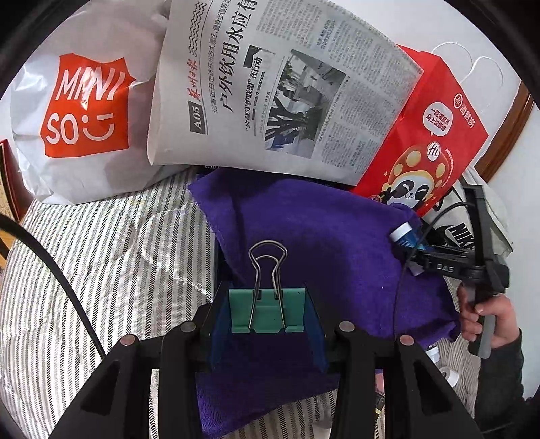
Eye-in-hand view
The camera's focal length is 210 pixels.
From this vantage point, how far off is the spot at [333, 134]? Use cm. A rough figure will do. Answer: About 20 cm.
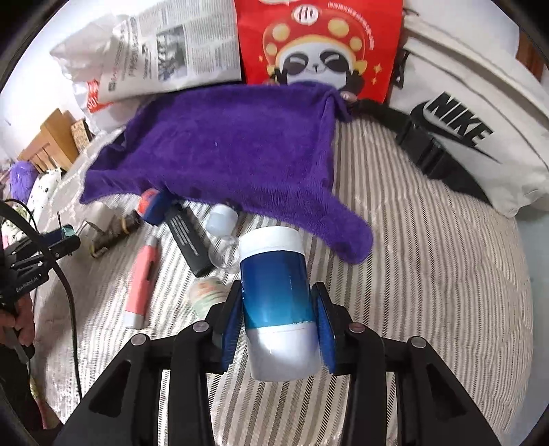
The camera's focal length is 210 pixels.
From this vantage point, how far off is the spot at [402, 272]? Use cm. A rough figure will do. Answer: About 15 cm.
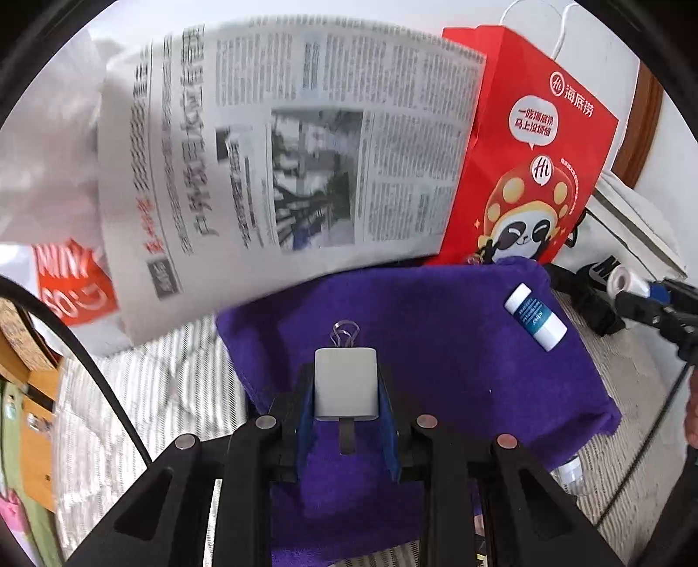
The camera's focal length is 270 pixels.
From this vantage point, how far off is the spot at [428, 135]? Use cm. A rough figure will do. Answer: About 17 cm.
